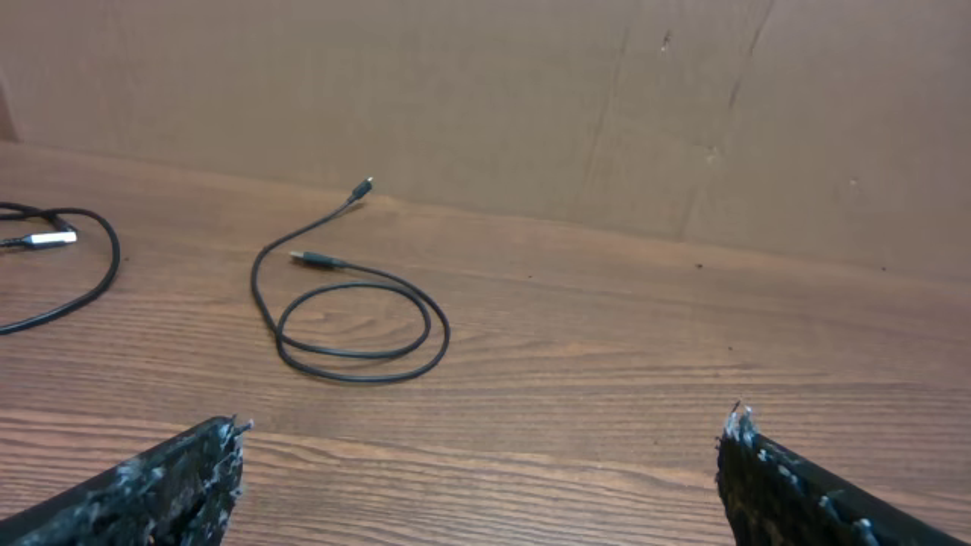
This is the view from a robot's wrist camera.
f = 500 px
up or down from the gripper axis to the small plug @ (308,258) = down
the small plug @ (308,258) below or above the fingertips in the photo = above
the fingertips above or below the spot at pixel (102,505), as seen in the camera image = above
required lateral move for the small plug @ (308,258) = left
